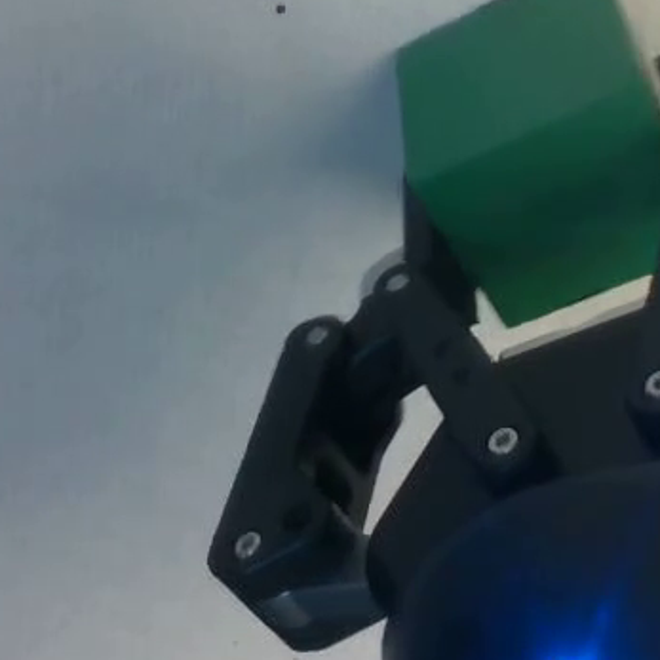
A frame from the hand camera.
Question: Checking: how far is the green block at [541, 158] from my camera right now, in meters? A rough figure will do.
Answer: It's roughly 0.22 meters from the lens.

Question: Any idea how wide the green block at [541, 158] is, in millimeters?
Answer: The green block at [541, 158]: about 49 millimeters.

